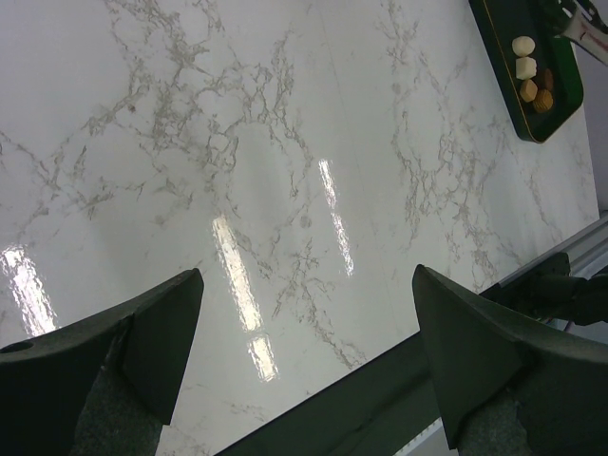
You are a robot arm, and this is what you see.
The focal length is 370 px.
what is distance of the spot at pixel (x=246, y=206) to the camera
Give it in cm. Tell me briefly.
About 33.5 cm.
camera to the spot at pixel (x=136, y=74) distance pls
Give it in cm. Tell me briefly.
That's 28.9 cm.
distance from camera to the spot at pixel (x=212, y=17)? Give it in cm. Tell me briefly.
The camera is 31.9 cm from the spot at pixel (x=212, y=17).
